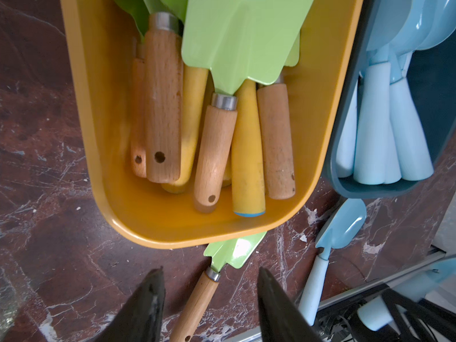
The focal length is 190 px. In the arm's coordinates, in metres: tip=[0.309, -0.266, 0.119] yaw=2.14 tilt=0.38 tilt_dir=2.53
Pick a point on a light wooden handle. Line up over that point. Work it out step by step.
Light wooden handle: at (272, 95)
Where the gripper would land: (180, 208)
Error right in the image ≈ 0.068 m
Error up in the image ≈ 0.081 m
Image right, in the arm's axes = (cos(yaw), sin(yaw)) = (cos(2.14), sin(2.14)) = (-0.539, 0.842)
Image up, in the arm's axes = (-sin(yaw), cos(yaw)) = (-0.842, -0.539)
Move = error right × image right + error up × image up = 0.068 × (-0.539, 0.842) + 0.081 × (-0.842, -0.539) = (-0.105, 0.014) m
Goal = tip + move = (0.309, -0.266) + (-0.105, 0.014) = (0.204, -0.252) m
Length of the move = √((-0.105)² + 0.014²) = 0.106 m
Lined up before the move (within 0.02 m)? 0.106 ≥ 0.02, so no
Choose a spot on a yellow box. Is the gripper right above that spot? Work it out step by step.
Yellow box: at (156, 217)
Where the gripper would land: (180, 208)
Error right in the image ≈ -0.019 m
Error up in the image ≈ 0.000 m
Image right, in the arm's axes = (cos(yaw), sin(yaw)) = (cos(2.14), sin(2.14)) = (-0.539, 0.842)
Image up, in the arm's axes = (-sin(yaw), cos(yaw)) = (-0.842, -0.539)
Move = error right × image right + error up × image up = -0.019 × (-0.539, 0.842) + 0.000 × (-0.842, -0.539) = (0.010, -0.016) m
Goal = tip + move = (0.309, -0.266) + (0.010, -0.016) = (0.319, -0.282) m
Length of the move = √(0.010² + (-0.016)²) = 0.019 m
Lined up (within 0.02 m)? 0.019 < 0.02, so yes
